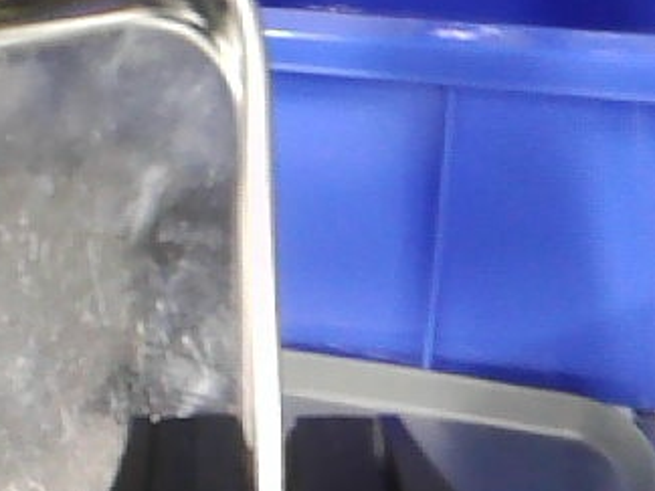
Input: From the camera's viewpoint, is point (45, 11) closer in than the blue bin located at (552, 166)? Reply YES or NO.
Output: YES
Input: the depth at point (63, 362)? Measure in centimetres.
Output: 17.3 centimetres
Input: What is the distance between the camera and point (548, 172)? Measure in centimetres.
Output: 33.8 centimetres
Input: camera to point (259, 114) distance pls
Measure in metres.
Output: 0.172 metres
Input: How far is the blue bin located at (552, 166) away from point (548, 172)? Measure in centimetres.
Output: 0.3 centimetres
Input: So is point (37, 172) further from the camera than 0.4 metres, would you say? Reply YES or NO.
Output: NO
